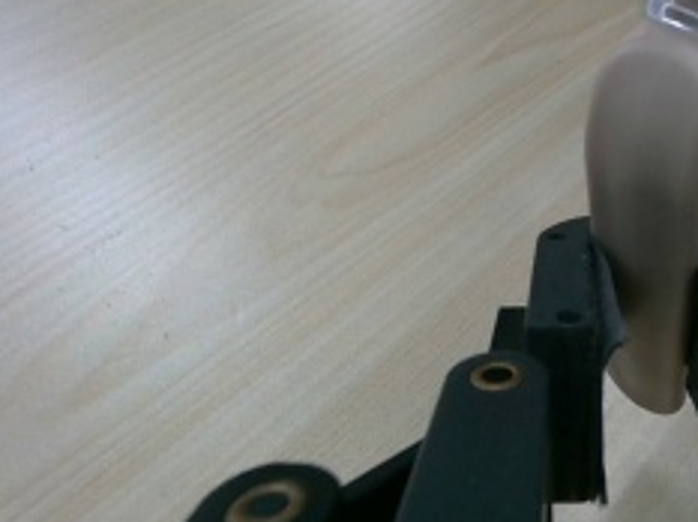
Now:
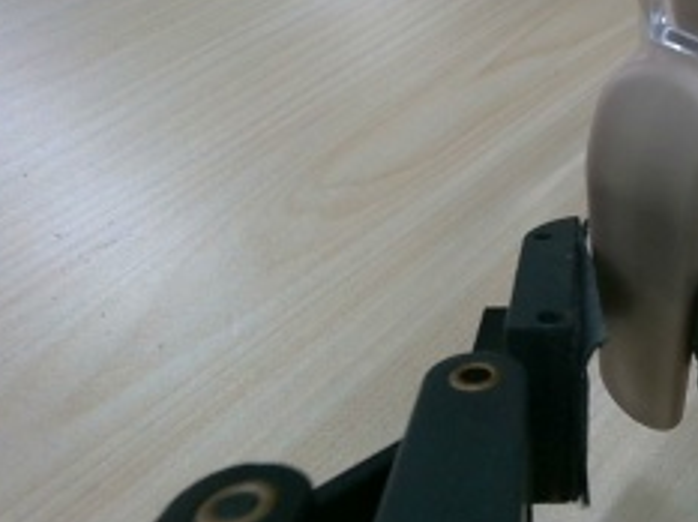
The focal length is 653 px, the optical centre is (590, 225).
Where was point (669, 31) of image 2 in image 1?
[667, 7]
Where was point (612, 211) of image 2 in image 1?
[612, 195]
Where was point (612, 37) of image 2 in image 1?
[615, 26]
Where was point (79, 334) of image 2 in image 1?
[86, 325]
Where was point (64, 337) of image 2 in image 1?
[71, 328]
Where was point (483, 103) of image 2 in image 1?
[486, 93]
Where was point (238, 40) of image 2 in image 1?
[241, 33]
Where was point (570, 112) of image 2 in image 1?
[573, 101]
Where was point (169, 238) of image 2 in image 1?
[174, 230]
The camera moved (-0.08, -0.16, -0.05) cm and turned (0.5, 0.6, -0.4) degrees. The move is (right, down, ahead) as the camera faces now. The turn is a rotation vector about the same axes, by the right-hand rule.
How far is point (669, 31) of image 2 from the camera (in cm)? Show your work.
In image 1: (667, 7)
Lens distortion: small
Without the rotation = (667, 7) rotated by (-0.5, -0.6, 0.4) degrees = (661, 14)
Parallax in y = 14 - 31 = -17 px
Pixels from centre = 14 - 225 = -211 px
Depth = (focal length * move down - pixels from centre * move ahead) / parallax = (653 * (-0.16) - (-211) * (-0.05)) / (-17) = (-104.48 - 10.55) / (-17) = -115.03 / (-17) = 6.8 cm
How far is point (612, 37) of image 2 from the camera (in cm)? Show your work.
In image 1: (615, 26)
Lens distortion: small
Without the rotation = (615, 26) rotated by (-0.5, -0.6, 0.4) degrees = (609, 32)
Parallax in y = 32 - 37 = -5 px, too small to triangulate
Depth ~ 24.9 cm
